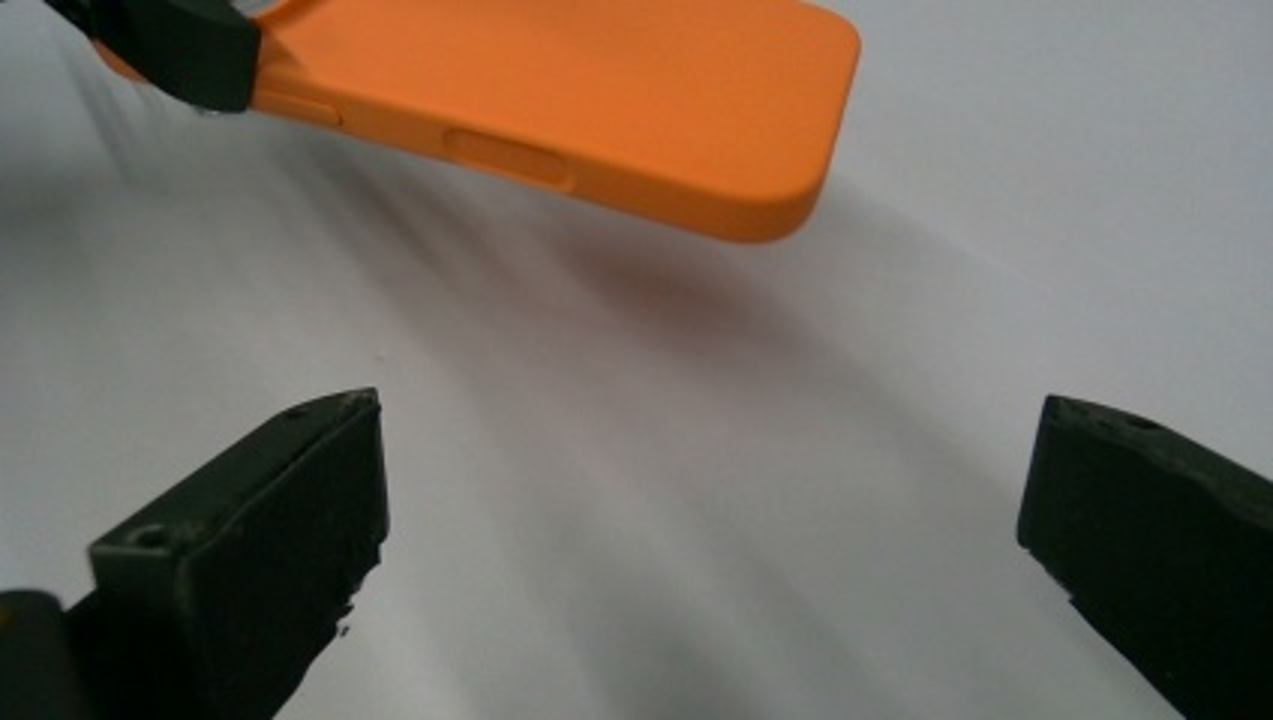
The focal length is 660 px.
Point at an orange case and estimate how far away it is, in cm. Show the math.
Location: (656, 106)
Opposite edges: (307, 120), (839, 120)
Span in pixels = 839 - 307 = 532 px
Real span ~ 9.7 cm
Distance = focal length * real span / span in pixels = 660 * 9.7 / 532 = 12.0 cm
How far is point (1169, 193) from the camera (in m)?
0.198
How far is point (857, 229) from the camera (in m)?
0.200
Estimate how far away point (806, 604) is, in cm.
13.7
